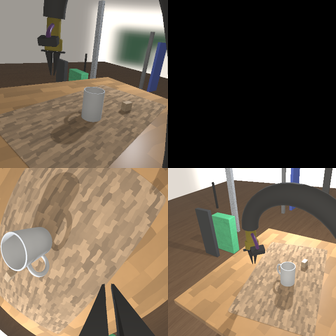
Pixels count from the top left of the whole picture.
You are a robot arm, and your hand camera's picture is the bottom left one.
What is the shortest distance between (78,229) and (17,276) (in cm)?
26.5

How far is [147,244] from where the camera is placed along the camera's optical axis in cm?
22.3

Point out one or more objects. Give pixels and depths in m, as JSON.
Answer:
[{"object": "block", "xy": [10, 275], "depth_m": 0.273}, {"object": "mug", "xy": [32, 246], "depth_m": 0.175}]

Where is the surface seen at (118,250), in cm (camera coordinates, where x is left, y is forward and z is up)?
(-8.0, 23.8, 0.2)

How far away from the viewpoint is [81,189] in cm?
21.1

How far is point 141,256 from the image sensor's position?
0.23m

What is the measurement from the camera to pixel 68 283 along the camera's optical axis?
0.925 ft

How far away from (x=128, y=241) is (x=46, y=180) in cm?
25.1

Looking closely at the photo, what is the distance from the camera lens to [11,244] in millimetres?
193

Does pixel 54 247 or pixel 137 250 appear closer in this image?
pixel 137 250

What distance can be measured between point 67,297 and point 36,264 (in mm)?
134

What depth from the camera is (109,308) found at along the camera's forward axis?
0.956 feet

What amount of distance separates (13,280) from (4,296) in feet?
0.52

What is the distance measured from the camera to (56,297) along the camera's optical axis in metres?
0.30

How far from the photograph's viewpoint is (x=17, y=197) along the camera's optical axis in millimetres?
235

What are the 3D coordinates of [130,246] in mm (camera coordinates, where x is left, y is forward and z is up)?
(-108, 231, 13)
